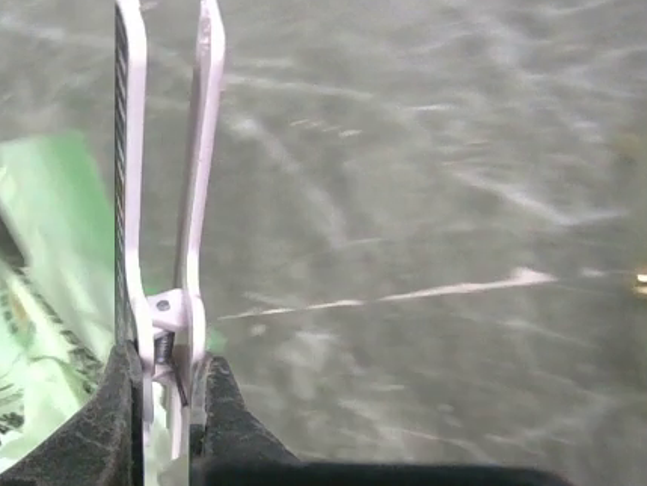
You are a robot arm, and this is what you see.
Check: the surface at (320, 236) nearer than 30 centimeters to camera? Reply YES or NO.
NO
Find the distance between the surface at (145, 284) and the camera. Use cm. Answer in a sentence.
Looking through the camera, the surface at (145, 284) is about 38.3 centimeters away.
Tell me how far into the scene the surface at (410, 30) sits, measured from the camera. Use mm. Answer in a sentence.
From where the picture was taken, the surface at (410, 30) is about 410 millimeters away.
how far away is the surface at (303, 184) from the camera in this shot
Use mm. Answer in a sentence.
The estimated depth of the surface at (303, 184) from the camera is 400 millimeters.
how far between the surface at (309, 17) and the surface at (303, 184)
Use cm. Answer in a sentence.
The surface at (309, 17) and the surface at (303, 184) are 10.0 centimeters apart.
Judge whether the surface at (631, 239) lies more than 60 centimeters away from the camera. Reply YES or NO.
NO
